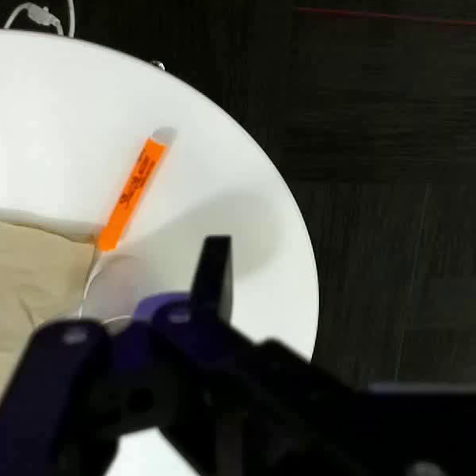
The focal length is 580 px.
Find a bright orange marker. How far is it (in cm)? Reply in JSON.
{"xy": [148, 160], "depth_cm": 54.9}
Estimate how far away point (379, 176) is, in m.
1.490
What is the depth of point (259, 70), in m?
1.326
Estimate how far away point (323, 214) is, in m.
1.487
